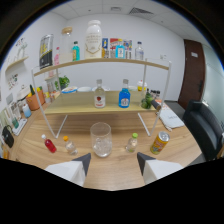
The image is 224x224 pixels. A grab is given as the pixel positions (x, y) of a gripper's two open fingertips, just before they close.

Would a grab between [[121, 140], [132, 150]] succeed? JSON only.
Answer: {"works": false, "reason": "misses"}

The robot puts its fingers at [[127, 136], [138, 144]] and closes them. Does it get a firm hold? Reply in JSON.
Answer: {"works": true}

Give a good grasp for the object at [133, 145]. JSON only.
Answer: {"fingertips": [[125, 138], [141, 143]]}

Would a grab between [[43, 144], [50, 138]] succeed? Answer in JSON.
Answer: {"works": true}

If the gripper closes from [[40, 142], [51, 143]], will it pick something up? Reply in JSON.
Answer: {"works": true}

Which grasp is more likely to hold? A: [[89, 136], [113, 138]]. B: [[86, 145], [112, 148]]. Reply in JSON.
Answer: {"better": "A", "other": "slips"}

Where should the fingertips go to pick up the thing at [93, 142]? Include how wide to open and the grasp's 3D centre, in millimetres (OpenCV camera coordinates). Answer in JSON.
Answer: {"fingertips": [[87, 136], [114, 133]], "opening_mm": 85, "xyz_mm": [-35, 72, 270]}

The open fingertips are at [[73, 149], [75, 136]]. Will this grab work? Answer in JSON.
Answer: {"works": false, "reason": "slips"}

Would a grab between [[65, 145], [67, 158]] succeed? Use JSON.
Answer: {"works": false, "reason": "finger_hits_object"}

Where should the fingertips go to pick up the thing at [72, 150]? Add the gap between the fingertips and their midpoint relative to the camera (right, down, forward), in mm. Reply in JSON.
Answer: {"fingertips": [[60, 142], [77, 143]], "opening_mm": 72, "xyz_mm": [-159, 111, 277]}

